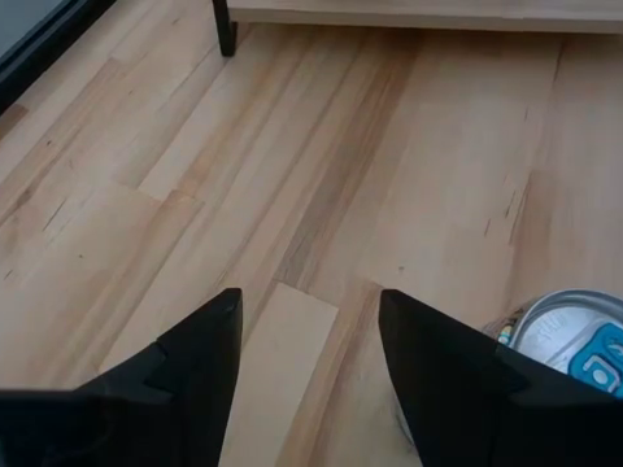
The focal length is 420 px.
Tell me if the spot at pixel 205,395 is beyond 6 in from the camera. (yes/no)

No.

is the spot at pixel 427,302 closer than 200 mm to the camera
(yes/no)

No.

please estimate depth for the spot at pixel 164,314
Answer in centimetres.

24.9 cm.

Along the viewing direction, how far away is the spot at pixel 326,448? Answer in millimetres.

226 mm.

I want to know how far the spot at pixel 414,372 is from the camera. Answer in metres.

0.088 m.

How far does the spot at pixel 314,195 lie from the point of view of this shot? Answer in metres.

0.300 m.

